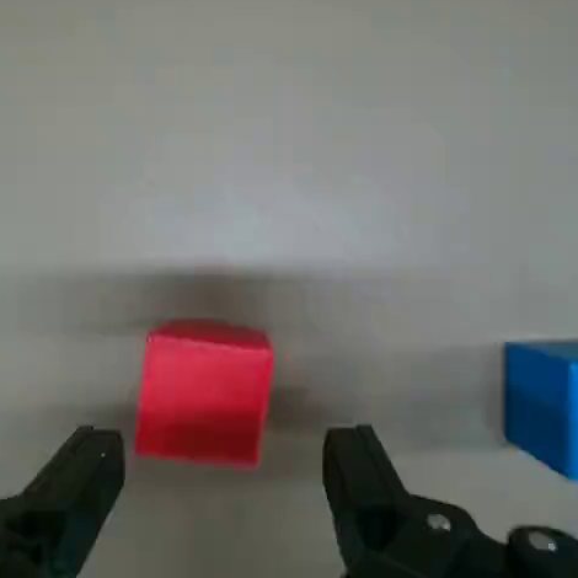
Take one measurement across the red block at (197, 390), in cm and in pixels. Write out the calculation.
Real size: about 4.9 cm
Endpoints: (140, 383), (268, 400)
Size in pixels = sqrt((268 - 140)^2 + (400 - 383)^2) = 129 px
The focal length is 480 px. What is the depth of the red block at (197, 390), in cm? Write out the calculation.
Depth = focal length * real size / size in pixels = 480 * 4.9 / 129 = 18.2 cm
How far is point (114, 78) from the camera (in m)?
0.222
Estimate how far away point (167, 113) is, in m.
0.224
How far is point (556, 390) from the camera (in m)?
0.199
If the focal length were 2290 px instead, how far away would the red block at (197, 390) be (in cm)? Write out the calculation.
Depth = focal length * real size / size in pixels = 2290 * 4.9 / 129 = 87.0 cm
